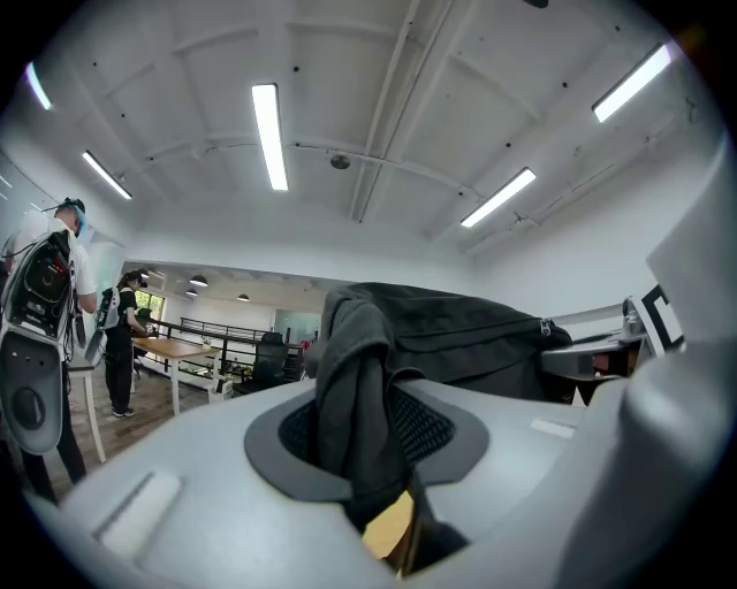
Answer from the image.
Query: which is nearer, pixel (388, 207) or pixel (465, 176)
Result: pixel (465, 176)
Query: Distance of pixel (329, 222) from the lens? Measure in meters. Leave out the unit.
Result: 3.28
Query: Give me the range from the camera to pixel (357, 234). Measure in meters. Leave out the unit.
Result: 3.38
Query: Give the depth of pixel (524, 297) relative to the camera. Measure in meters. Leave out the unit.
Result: 2.64
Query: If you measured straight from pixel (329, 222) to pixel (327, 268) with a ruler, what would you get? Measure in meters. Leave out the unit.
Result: 0.98
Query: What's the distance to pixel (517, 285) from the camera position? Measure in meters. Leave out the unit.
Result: 2.81
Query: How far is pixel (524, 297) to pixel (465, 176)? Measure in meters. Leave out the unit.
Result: 2.46
